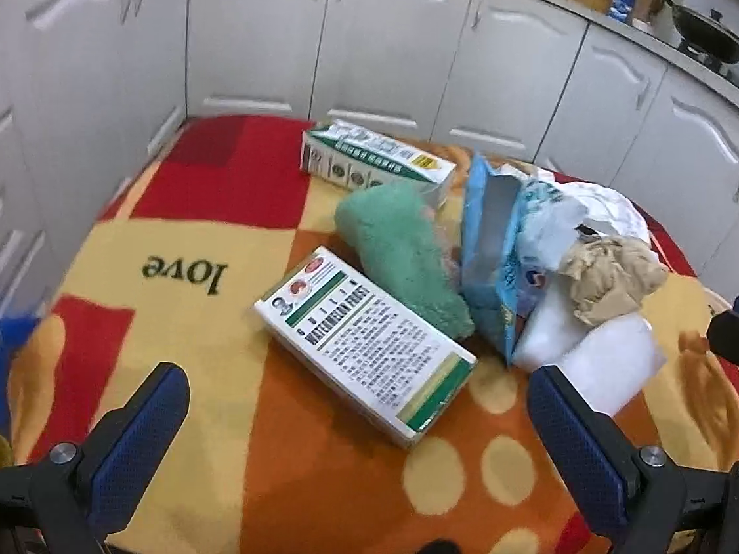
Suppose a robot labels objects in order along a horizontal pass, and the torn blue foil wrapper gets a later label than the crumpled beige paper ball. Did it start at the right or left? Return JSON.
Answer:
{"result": "right"}
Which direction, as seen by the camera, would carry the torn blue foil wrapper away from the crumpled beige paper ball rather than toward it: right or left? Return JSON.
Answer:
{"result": "left"}
